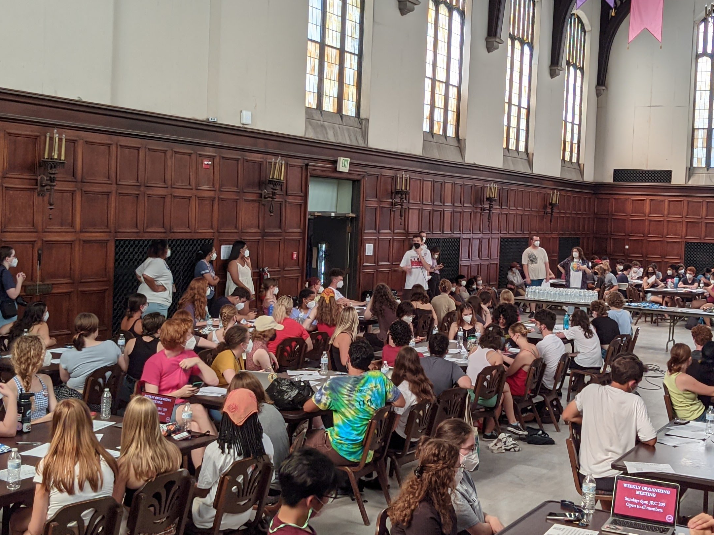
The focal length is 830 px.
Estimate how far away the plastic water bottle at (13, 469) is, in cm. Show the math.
Endpoints: (12, 449), (12, 490)
Physical size: about 23.2 cm
Size in pixels = 490 - 449 = 41 px
Distance = focal length * physical size / size in pixels = 830 * 23.2 / 41 = 469.7 cm
